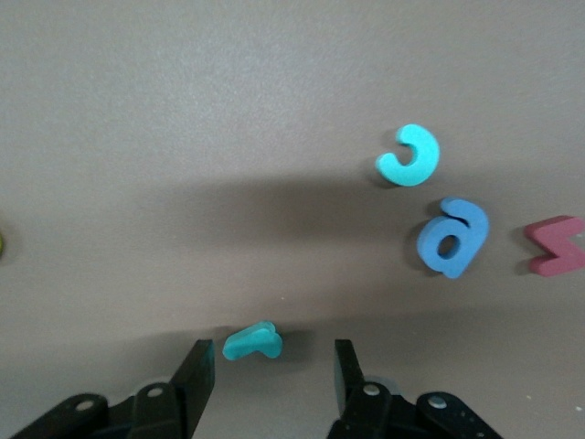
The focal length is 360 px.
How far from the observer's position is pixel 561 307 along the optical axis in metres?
0.170

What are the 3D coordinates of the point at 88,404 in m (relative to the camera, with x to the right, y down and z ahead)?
(-0.061, 0.054, 0.104)

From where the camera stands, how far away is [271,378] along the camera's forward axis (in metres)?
0.175

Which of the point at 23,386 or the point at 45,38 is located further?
the point at 23,386

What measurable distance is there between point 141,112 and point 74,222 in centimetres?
5.8

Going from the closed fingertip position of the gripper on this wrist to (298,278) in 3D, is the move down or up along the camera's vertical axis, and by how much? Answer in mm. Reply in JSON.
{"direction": "up", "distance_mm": 37}

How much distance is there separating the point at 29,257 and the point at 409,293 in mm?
177

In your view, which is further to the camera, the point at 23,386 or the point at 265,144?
the point at 23,386

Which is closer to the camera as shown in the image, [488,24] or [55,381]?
[488,24]

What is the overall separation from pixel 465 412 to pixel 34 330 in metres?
0.187

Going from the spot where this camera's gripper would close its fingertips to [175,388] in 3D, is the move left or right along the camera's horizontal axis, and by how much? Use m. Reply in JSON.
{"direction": "left", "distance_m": 0.030}

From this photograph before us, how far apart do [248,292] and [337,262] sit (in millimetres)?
44

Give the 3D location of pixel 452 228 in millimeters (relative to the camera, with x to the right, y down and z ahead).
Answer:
(68, 2, 154)

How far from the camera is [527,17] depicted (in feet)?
0.470

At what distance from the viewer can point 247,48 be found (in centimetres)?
14.5

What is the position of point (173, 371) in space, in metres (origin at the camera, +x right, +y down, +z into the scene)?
(-0.060, 0.073, 0.174)

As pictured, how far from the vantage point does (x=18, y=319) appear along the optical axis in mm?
167

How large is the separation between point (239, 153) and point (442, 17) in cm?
10.0

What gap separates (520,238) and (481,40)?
0.290 ft

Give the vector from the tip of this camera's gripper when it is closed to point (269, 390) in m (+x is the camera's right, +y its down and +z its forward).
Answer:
(-0.003, 0.022, 0.012)

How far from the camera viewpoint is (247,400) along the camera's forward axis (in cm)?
17.8

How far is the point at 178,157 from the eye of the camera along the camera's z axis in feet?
0.503

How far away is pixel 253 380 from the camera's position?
0.175m

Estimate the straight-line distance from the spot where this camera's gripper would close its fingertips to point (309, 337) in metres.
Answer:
0.020

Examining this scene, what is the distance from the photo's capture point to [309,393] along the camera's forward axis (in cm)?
17.7
